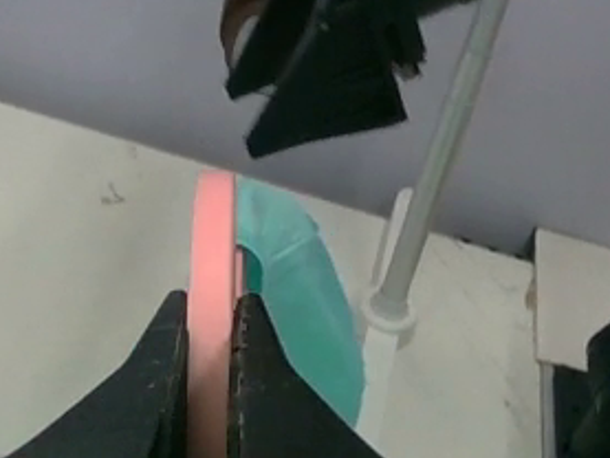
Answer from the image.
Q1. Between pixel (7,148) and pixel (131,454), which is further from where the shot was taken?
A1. Pixel (7,148)

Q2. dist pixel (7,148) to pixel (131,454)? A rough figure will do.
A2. Around 87 cm

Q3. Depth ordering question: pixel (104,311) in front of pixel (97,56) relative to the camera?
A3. Yes

